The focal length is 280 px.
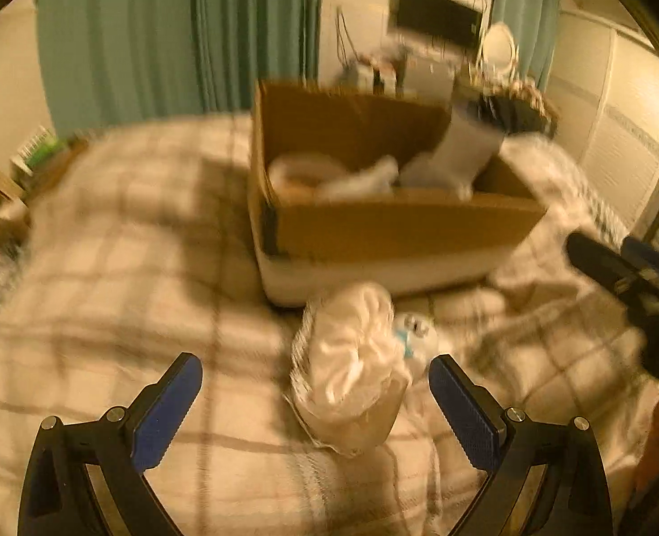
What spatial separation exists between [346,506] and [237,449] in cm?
5.6

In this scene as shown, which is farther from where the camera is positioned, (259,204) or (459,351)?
(459,351)

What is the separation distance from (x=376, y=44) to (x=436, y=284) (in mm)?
2193

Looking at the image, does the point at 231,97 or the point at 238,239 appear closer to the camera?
the point at 238,239

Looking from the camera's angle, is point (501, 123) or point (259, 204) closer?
point (259, 204)

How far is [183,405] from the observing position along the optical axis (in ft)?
0.261

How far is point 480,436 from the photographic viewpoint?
0.062 m

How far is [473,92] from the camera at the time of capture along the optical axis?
1559 mm

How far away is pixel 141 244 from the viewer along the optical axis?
0.163m

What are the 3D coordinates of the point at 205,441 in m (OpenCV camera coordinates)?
(-0.055, 0.077, 0.096)

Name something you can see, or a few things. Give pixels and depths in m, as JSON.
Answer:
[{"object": "small white plush toy", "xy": [415, 334], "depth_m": 0.169}]

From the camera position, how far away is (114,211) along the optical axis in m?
0.170

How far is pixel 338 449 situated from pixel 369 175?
233 millimetres

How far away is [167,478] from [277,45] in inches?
90.99

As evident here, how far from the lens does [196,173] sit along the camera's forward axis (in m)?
0.215

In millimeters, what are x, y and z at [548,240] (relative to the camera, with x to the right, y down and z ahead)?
(257, -35, 246)

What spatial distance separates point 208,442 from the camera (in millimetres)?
97

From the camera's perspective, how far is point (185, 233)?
7.11 inches
